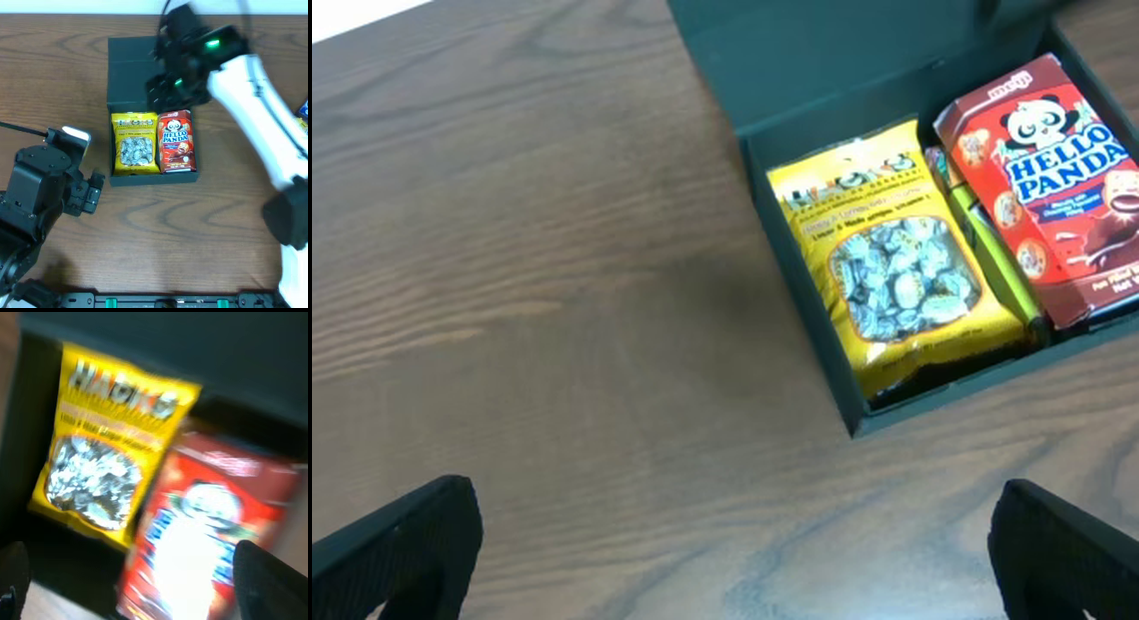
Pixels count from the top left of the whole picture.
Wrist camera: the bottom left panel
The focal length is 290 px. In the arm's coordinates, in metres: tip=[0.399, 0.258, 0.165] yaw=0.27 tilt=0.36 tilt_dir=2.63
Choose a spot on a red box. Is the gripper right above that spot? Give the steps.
Red box: at (210, 531)
Going straight down, the gripper lands at: (166, 485)
Error right in the image ≈ 0.029 m
Error up in the image ≈ -0.024 m
Image right, in the arm's axes = (cos(yaw), sin(yaw)) = (cos(0.27), sin(0.27)) = (0.964, 0.267)
Image up, in the arm's axes = (-sin(yaw), cos(yaw)) = (-0.267, 0.964)
Move = error right × image right + error up × image up = 0.029 × (0.964, 0.267) + (-0.024) × (-0.267, 0.964) = (0.034, -0.015) m
Target = tip + move = (0.399, 0.258) + (0.034, -0.015) = (0.433, 0.243) m
Distance to move = √(0.034² + (-0.015)²) = 0.037 m
Lined up (within 0.02 m)? 0.037 ≥ 0.02, so no
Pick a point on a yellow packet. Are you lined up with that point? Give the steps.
Yellow packet: at (103, 440)
Going straight down, the gripper lands at: (166, 485)
Error right in the image ≈ -0.058 m
Error up in the image ≈ 0.022 m
Image right, in the arm's axes = (cos(yaw), sin(yaw)) = (cos(0.27), sin(0.27)) = (0.964, 0.267)
Image up, in the arm's axes = (-sin(yaw), cos(yaw)) = (-0.267, 0.964)
Move = error right × image right + error up × image up = -0.058 × (0.964, 0.267) + 0.022 × (-0.267, 0.964) = (-0.062, 0.006) m
Target = tip + move = (0.399, 0.258) + (-0.062, 0.006) = (0.337, 0.264) m
Distance to move = √((-0.062)² + 0.006²) = 0.062 m
Lined up (within 0.02 m)? 0.062 ≥ 0.02, so no
